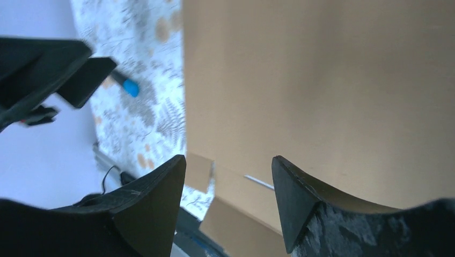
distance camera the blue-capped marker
460 mm
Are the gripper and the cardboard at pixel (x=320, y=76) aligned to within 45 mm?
nope
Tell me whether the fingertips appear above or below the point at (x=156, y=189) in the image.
above
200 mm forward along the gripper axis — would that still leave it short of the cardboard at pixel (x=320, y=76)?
nope
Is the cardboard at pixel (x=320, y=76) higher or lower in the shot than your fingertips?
higher
